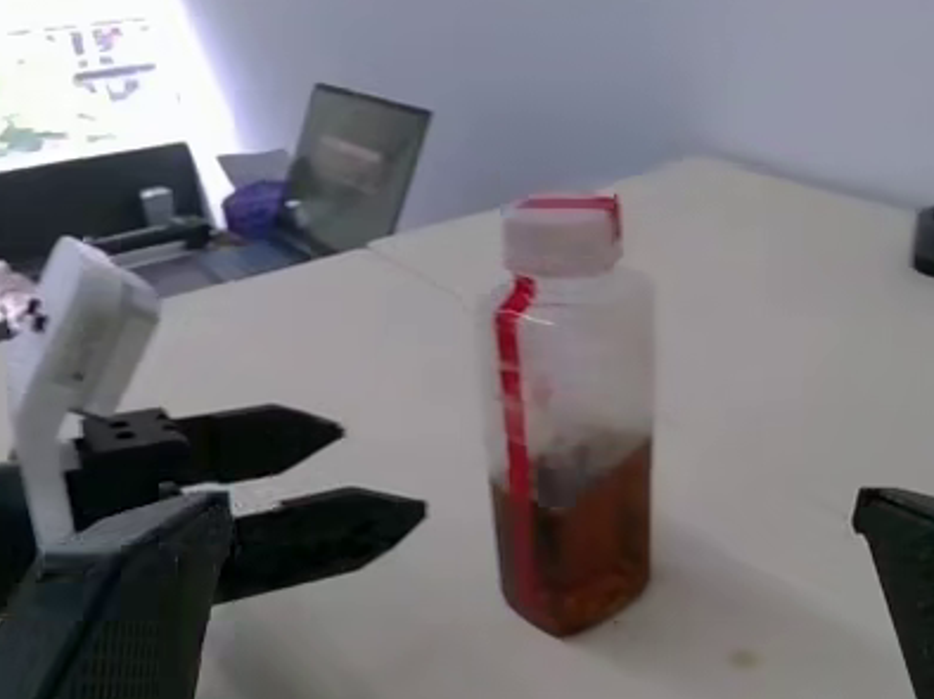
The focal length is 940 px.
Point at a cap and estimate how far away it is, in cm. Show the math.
Location: (560, 235)
Opposite edges: (506, 235), (619, 235)
Size in pixels = 619 - 506 = 113 px
Actual size: about 3.5 cm
Distance from the camera = focal length * actual size / size in pixels = 940 * 3.5 / 113 = 29.1 cm
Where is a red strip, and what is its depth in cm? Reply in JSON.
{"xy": [506, 323], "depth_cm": 29.7}
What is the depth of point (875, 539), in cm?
10.0
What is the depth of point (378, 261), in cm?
76.0
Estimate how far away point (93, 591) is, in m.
0.072
